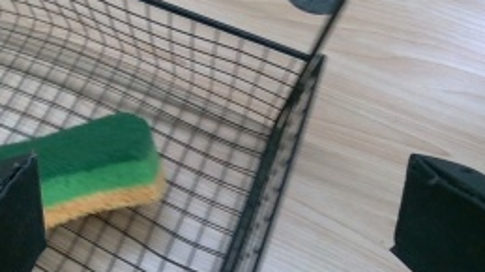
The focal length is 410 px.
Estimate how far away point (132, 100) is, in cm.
25.9
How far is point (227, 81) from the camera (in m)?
0.27
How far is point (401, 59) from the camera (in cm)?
28.0
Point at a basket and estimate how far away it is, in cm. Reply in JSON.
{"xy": [51, 49], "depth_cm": 27.5}
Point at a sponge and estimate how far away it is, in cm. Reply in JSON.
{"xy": [102, 175], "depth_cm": 17.3}
